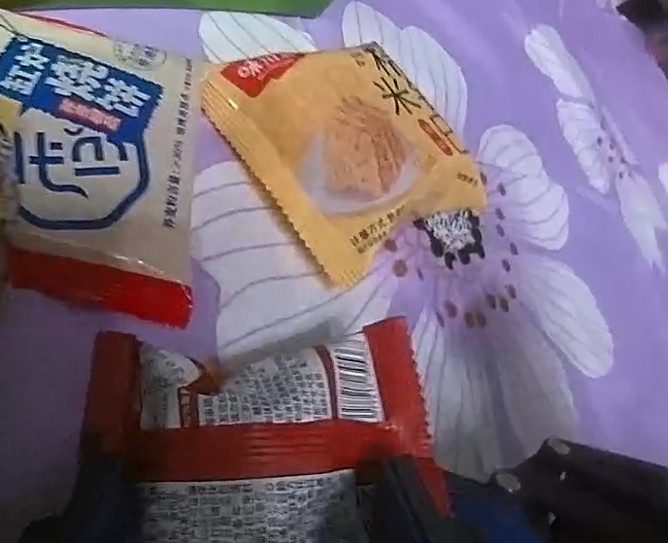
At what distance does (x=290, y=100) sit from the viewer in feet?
0.583

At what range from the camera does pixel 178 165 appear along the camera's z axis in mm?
147

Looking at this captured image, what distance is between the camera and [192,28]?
204mm

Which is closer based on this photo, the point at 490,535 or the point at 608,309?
the point at 490,535

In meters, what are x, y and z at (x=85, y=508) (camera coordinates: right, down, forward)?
(-0.040, 0.039, 0.087)

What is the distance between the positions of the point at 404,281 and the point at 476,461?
6.5 cm

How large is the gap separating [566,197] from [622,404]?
0.420 feet

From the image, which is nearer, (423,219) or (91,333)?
(91,333)

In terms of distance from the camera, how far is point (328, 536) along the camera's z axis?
11.6 centimetres

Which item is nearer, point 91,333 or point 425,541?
point 425,541

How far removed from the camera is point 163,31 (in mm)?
194

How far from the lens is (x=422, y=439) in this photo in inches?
5.12

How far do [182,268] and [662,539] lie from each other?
139 millimetres

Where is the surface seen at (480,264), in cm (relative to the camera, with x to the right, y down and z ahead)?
(6.0, -0.3, 24.0)

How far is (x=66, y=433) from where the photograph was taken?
11.3 centimetres

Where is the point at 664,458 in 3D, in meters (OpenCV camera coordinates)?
(0.188, 0.099, 0.285)

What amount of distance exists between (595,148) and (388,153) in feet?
1.060

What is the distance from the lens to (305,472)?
116 millimetres

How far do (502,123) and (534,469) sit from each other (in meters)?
0.228

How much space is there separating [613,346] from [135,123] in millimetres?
258

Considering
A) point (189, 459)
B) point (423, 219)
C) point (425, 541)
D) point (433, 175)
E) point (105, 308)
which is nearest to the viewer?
point (425, 541)

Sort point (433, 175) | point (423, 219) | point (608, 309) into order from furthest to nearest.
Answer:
point (608, 309)
point (423, 219)
point (433, 175)

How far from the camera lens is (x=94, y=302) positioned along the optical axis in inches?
5.11
